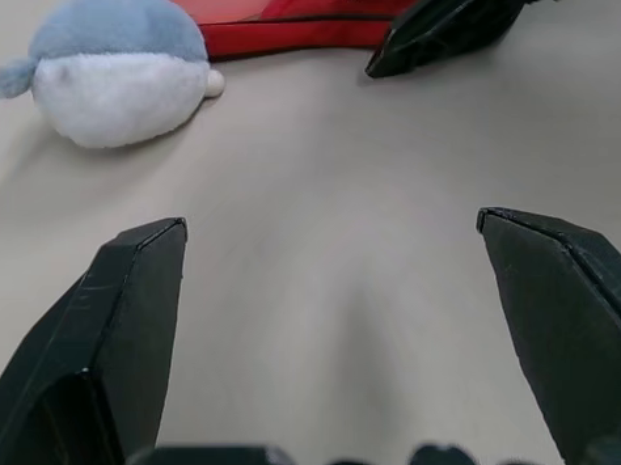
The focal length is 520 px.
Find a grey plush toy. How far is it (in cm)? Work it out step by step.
Pixel: (117, 72)
Edges: (50, 121), (186, 13)
Size in the image = √((186 − 50)² + (121 − 13)²) = 174 px
Physical size ≈ 7.4 cm
Depth = focal length × physical size ÷ size in the image = 520 × 7.4 ÷ 174 = 22.1 cm
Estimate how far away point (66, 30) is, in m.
0.205
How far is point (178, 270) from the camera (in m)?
0.099
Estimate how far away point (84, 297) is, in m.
0.069
